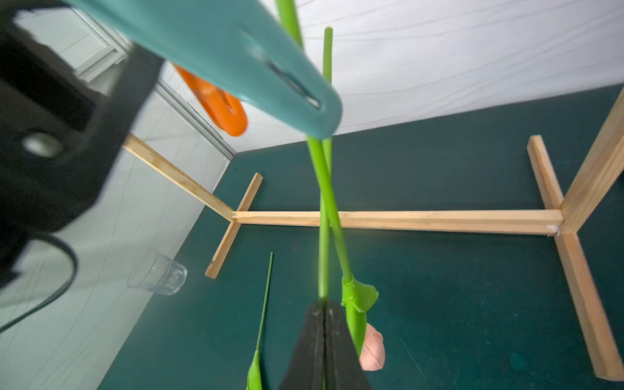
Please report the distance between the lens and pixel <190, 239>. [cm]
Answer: Its depth is about 65.8 centimeters.
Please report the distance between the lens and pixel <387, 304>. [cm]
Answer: Its depth is about 32.0 centimeters.
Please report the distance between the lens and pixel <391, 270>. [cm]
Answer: Its depth is about 34.3 centimeters.
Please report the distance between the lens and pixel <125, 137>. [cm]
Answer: Its depth is about 8.5 centimeters.
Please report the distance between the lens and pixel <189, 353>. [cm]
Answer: Its depth is about 43.9 centimeters.
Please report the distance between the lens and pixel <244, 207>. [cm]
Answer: Its depth is about 60.1 centimeters.
